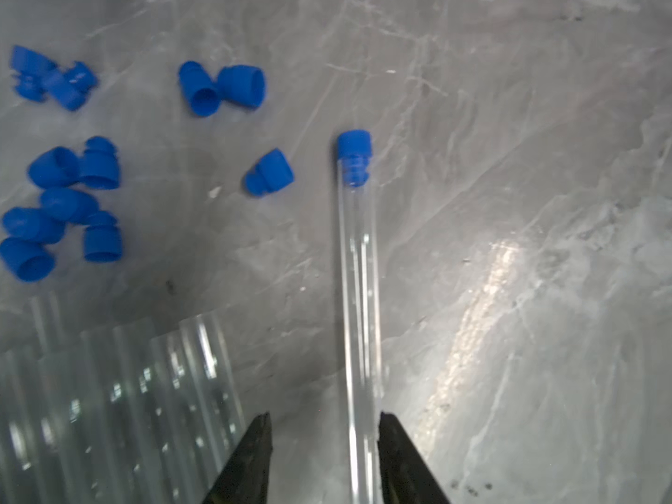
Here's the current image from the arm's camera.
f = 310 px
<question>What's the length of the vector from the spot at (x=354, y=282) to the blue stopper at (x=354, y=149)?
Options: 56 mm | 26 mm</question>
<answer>56 mm</answer>
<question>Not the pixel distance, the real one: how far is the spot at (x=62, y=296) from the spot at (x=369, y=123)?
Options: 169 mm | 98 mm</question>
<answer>169 mm</answer>
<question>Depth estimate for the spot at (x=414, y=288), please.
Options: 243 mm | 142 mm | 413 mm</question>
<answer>142 mm</answer>
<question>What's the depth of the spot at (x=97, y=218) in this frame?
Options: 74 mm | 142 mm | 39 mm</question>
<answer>142 mm</answer>
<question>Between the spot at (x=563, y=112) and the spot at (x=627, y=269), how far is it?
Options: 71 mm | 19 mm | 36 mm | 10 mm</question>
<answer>71 mm</answer>
